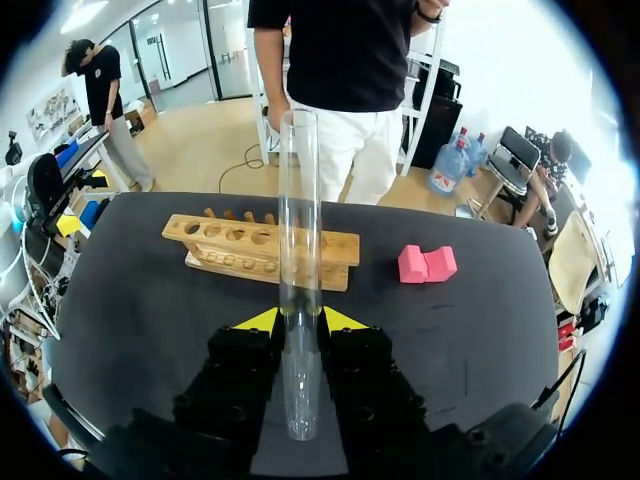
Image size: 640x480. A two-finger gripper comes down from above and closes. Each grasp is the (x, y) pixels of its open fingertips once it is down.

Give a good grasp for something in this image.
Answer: [[420, 248], [428, 290]]

